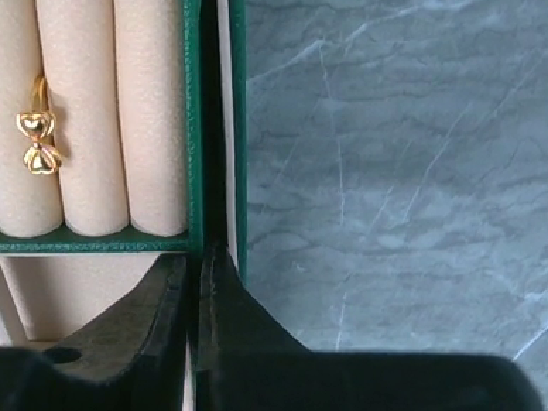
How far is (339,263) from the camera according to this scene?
0.729 feet

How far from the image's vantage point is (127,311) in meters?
0.093

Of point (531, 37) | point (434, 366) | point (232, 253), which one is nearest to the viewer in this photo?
point (434, 366)

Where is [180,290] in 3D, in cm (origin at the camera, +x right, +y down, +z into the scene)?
(-1.8, 1.6, 10.5)

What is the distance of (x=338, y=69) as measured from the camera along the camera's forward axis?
0.612 feet

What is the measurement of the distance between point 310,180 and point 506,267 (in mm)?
88

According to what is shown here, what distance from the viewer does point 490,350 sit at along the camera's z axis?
0.247 meters

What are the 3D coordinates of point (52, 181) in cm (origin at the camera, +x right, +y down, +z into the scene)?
(-5.2, -0.6, 12.5)

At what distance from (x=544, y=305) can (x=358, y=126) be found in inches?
4.46

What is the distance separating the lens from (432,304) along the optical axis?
23.4 centimetres

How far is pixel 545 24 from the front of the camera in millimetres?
185

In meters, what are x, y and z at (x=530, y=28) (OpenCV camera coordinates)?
(0.082, -0.057, 0.185)

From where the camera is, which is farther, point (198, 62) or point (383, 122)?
point (383, 122)

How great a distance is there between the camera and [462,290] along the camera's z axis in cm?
23.2

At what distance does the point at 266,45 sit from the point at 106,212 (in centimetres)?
8.6

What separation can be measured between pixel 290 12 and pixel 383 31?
31 millimetres

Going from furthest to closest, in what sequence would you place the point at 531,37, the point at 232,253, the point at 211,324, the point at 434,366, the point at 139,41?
1. the point at 531,37
2. the point at 232,253
3. the point at 139,41
4. the point at 211,324
5. the point at 434,366

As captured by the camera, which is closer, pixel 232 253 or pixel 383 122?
pixel 232 253

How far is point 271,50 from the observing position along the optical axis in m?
0.182

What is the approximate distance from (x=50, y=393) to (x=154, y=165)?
0.090 meters

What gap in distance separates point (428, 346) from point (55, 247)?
17.2 centimetres

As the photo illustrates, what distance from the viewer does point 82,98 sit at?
0.373ft

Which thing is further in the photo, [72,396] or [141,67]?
[141,67]
